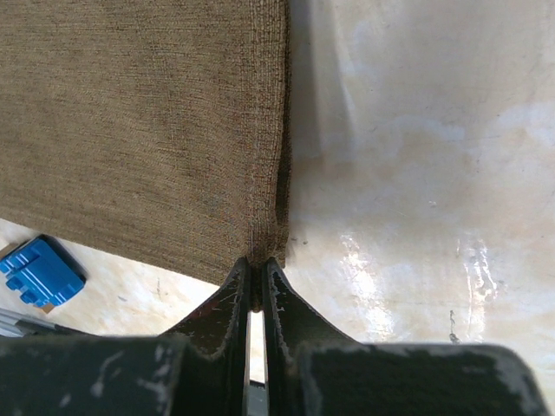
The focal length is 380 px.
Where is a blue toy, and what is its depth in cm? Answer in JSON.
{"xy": [35, 269], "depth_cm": 29.7}
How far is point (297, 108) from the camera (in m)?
0.13
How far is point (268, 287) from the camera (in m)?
0.11
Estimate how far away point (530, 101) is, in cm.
9.4
